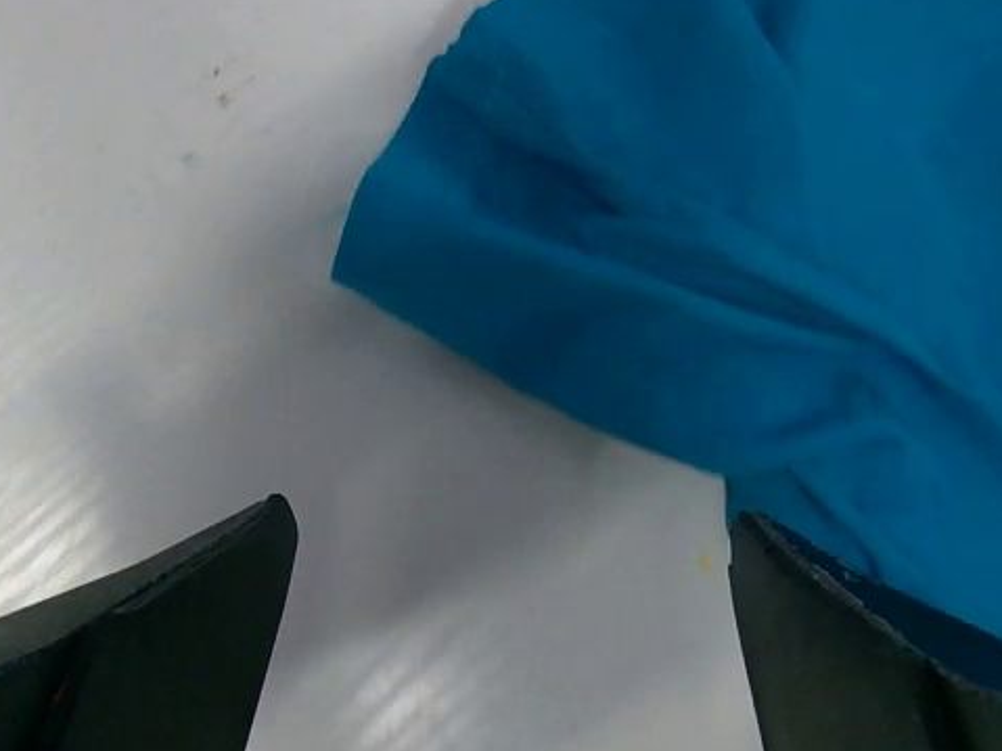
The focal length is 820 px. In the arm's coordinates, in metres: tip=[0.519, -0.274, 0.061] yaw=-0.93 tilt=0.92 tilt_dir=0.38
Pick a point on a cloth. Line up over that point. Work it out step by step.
Cloth: pixel (829, 208)
Spot straight below the gripper: (464, 506)
Gap right in the image ≈ 0.087 m
Gap up in the image ≈ 0.072 m
Image right, in the arm's axes = (cos(yaw), sin(yaw)) = (cos(-0.93), sin(-0.93)) = (0.598, -0.802)
Image up, in the arm's axes = (-sin(yaw), cos(yaw)) = (0.802, 0.598)
Move = gap right × image right + gap up × image up = 0.087 × (0.598, -0.802) + 0.072 × (0.802, 0.598) = (0.110, -0.027) m
Target = tip + move = (0.519, -0.274) + (0.110, -0.027) = (0.629, -0.301) m
Distance to move = √(0.110² + (-0.027)²) = 0.113 m
Lined up before moving (within 0.02 m)? 0.113 ≥ 0.02, so no
